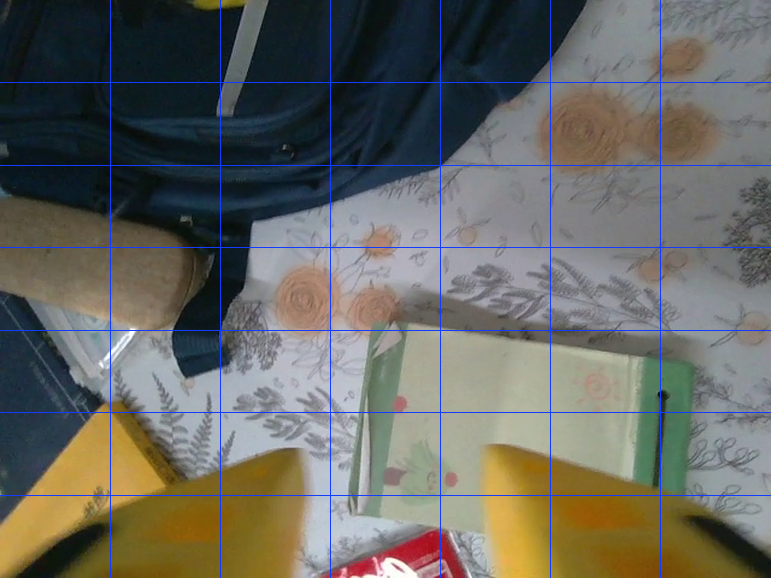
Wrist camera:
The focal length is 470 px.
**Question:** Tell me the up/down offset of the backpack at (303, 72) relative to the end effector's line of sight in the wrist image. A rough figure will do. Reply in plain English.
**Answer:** Shift 71 millimeters up to line up.

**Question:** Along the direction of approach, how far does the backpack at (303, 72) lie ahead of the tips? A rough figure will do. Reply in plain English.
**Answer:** Looks like 173 millimeters.

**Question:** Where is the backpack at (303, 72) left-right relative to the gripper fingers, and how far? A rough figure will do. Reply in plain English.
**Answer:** My estimate is 40 millimeters left.

